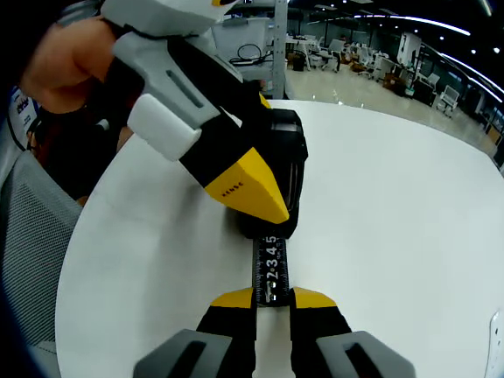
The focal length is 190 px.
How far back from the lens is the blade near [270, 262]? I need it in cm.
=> Roughly 12.6cm
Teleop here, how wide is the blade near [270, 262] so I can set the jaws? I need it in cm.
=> Roughly 2.0cm
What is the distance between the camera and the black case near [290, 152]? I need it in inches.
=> Roughly 4.3in
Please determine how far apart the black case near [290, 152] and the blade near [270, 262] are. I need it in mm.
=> Roughly 76mm
